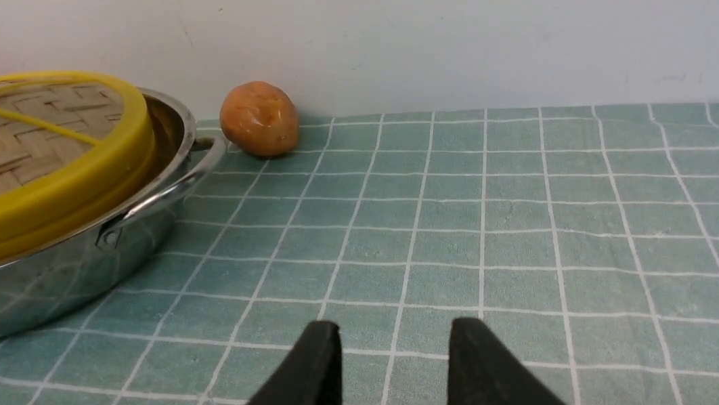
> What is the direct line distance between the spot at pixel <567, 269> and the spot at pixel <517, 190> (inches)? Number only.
3.8
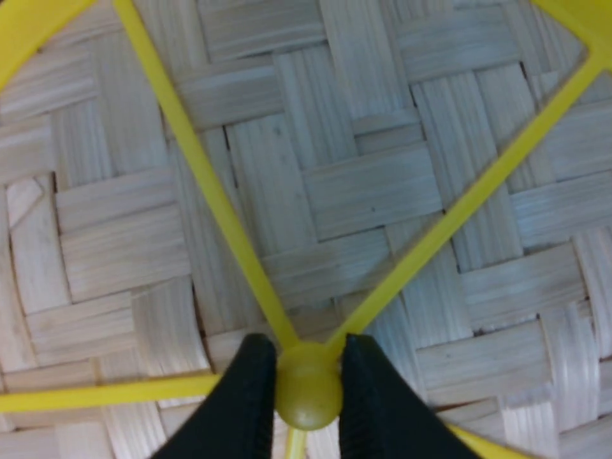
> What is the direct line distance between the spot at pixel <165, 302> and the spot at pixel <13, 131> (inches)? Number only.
1.9
